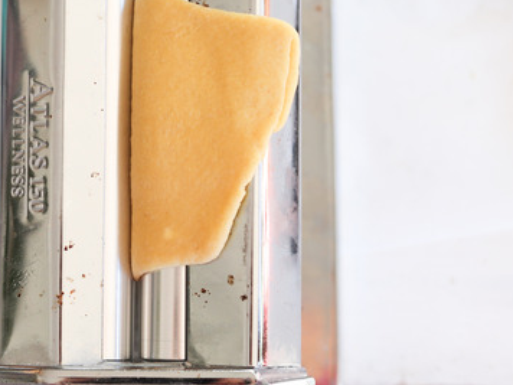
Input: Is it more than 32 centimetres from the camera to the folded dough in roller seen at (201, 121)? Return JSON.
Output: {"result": true}
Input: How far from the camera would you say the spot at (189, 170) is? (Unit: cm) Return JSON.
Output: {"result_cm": 41.9}
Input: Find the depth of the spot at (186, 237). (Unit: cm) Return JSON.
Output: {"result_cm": 41.8}
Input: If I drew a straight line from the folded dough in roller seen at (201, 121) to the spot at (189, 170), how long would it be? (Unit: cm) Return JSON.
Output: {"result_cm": 1.8}
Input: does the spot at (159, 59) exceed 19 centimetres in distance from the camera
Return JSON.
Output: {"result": true}
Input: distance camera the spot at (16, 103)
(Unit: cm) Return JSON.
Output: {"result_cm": 42.5}
